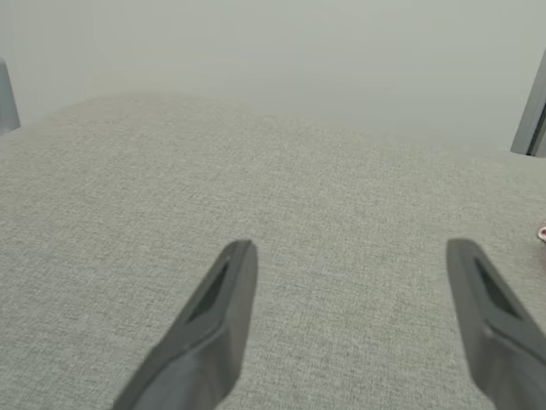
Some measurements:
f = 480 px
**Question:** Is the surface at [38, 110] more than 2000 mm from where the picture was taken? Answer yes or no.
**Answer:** no

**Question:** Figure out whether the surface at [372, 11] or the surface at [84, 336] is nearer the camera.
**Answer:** the surface at [84, 336]

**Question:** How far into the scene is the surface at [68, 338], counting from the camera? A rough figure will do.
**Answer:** 241 mm

